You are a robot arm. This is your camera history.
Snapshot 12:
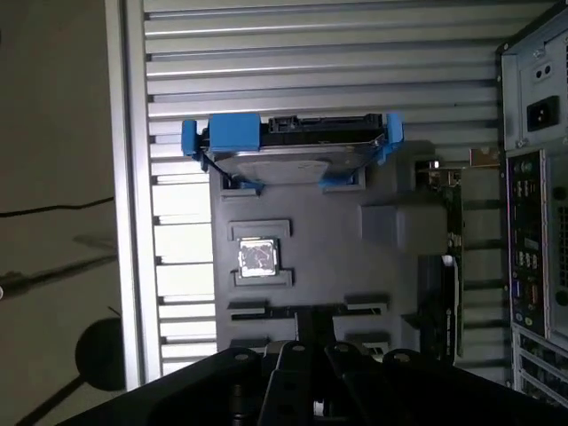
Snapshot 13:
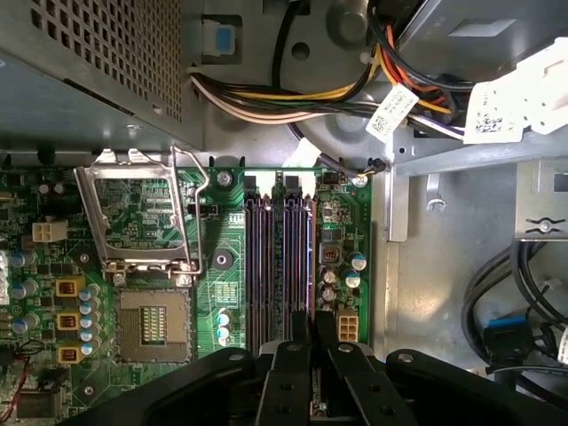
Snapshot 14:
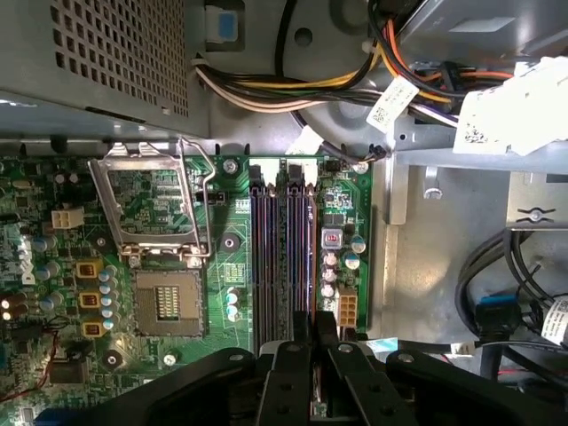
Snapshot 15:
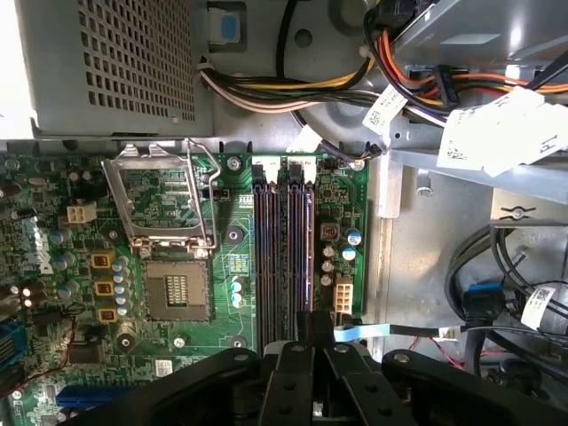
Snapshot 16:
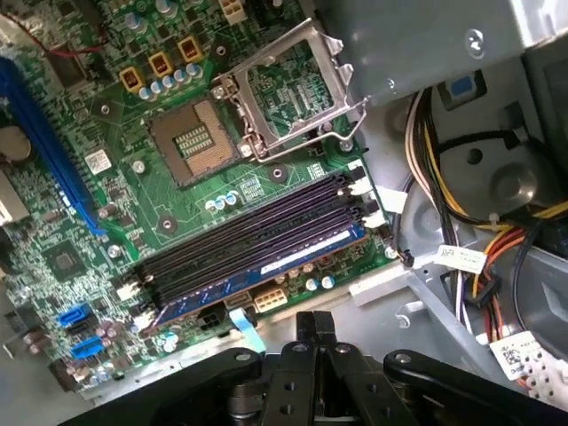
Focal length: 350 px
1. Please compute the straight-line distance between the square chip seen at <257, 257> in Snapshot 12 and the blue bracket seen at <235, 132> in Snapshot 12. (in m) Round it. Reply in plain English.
approx 0.16 m
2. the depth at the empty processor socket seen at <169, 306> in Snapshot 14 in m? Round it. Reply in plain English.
Maybe 0.21 m.
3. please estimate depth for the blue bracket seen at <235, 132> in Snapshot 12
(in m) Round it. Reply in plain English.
I'd estimate 0.18 m.
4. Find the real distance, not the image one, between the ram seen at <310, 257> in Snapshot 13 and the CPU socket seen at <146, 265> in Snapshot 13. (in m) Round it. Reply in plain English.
About 0.09 m.
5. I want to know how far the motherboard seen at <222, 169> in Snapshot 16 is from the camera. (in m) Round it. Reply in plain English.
0.21 m or so.
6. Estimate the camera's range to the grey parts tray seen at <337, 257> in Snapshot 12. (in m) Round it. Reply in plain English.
About 0.33 m from the camera.
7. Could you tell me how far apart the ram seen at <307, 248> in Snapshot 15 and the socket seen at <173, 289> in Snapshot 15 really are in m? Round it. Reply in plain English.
approx 0.09 m
